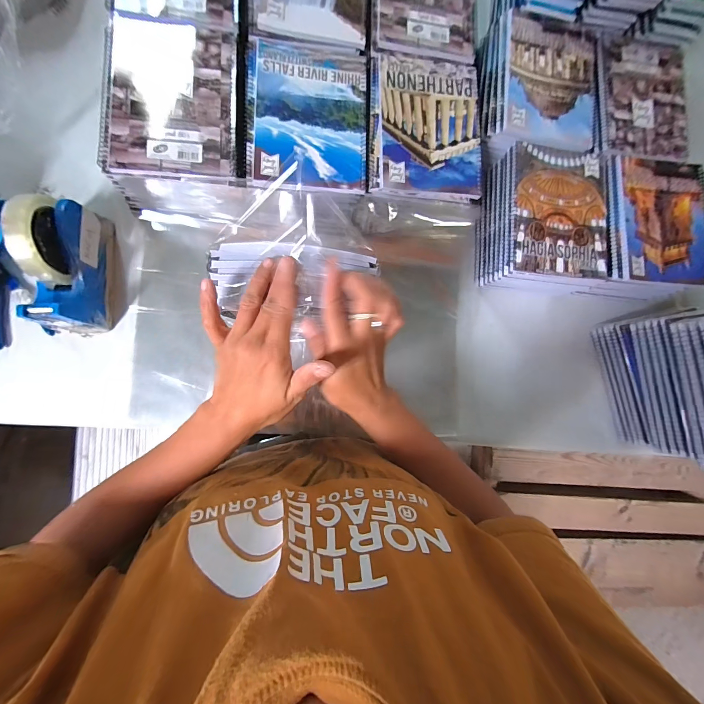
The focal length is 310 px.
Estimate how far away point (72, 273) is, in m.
0.352
